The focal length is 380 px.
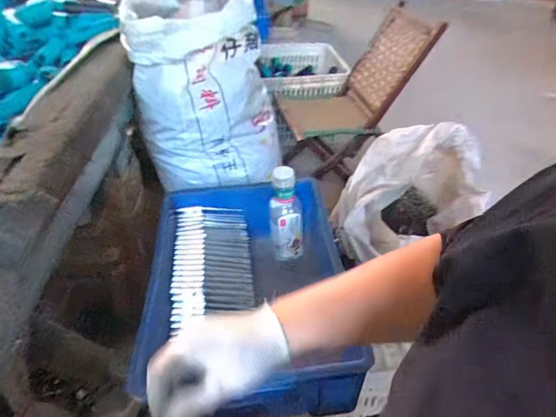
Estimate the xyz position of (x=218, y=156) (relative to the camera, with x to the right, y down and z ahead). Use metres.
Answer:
(-0.136, -0.118, 0.871)

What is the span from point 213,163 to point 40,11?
478 millimetres

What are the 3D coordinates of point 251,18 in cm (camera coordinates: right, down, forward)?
(-6.0, -43.5, 87.4)

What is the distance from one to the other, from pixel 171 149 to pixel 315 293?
573 millimetres

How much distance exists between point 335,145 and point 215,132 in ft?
2.310

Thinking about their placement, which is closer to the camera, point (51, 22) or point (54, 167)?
point (54, 167)

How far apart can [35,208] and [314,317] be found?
32.2 centimetres

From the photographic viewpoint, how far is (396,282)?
38.6cm

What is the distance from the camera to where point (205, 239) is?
72.0cm

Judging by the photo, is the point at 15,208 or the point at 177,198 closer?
the point at 15,208

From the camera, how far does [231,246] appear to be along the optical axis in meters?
0.734

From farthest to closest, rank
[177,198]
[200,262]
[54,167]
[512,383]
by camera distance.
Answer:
1. [177,198]
2. [200,262]
3. [54,167]
4. [512,383]

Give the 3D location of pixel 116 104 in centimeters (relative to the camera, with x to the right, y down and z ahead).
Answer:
(-32.9, -21.3, 78.3)

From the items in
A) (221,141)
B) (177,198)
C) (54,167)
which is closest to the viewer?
(54,167)

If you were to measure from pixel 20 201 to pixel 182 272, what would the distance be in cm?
29.2

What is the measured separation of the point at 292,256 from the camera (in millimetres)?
793

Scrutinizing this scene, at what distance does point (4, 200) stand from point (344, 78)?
1629 mm

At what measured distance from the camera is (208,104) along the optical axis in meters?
0.779

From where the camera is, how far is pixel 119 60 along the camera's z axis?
0.750m

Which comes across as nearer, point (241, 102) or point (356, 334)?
point (356, 334)

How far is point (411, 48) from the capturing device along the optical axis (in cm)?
124.0

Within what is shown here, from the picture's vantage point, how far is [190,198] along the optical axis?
0.781 m

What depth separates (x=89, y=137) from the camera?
1.918 feet
